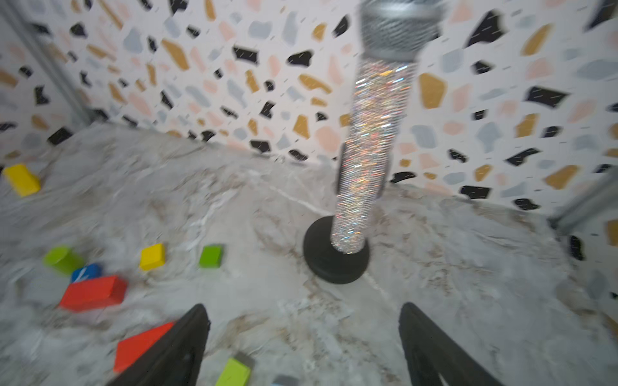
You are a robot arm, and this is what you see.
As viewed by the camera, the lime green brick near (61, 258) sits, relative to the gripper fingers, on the left.
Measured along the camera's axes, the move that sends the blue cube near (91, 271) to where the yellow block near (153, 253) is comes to 8.0 centimeters right, 1.9 centimeters up and 1.9 centimeters forward.
